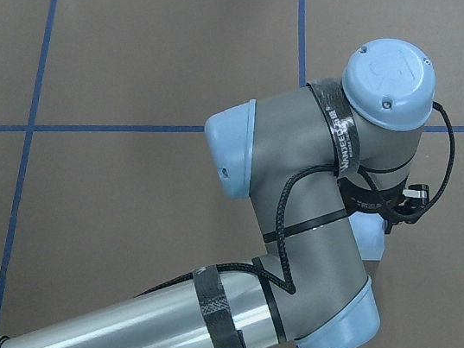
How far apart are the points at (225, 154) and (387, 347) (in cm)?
41.6
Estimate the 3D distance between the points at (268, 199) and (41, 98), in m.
0.582
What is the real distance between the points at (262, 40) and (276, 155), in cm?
51.8
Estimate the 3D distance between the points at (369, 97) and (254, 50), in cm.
51.0
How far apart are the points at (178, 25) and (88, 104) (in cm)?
19.3
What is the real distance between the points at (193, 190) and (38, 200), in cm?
21.8
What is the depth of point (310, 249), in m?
0.489
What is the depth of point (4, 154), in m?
0.883
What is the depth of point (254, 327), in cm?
47.8
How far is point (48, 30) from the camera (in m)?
0.948
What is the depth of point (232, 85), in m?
0.926
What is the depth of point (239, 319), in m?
0.475
